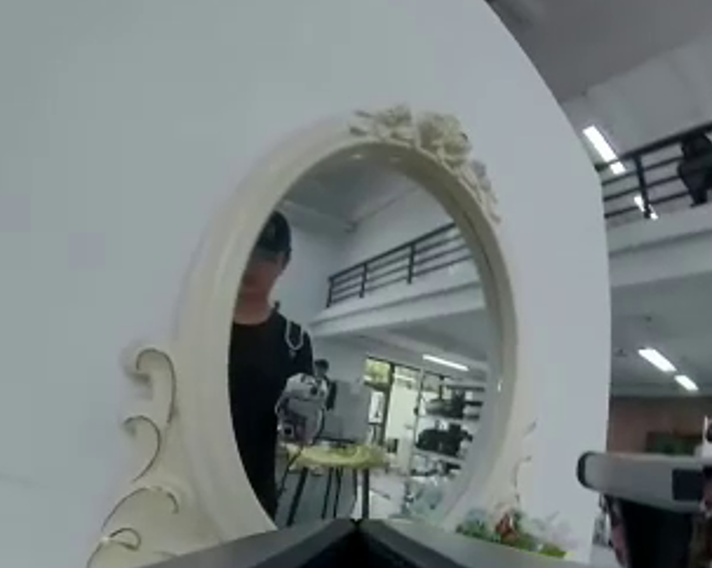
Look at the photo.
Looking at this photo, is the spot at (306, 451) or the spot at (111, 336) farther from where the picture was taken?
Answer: The spot at (306, 451)
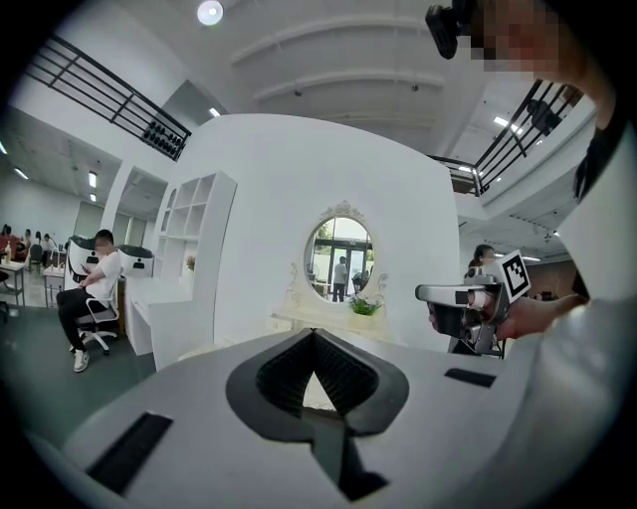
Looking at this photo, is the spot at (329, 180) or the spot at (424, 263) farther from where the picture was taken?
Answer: The spot at (329, 180)
